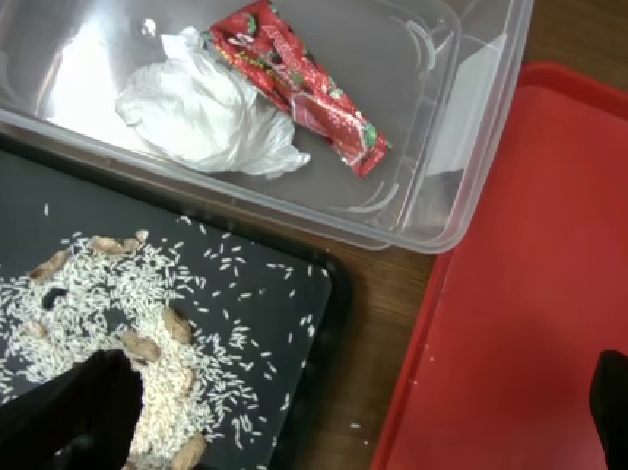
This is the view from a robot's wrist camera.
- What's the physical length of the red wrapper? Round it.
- 13 centimetres
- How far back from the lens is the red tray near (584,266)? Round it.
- 36 centimetres
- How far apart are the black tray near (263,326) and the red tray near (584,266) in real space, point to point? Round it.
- 24 centimetres
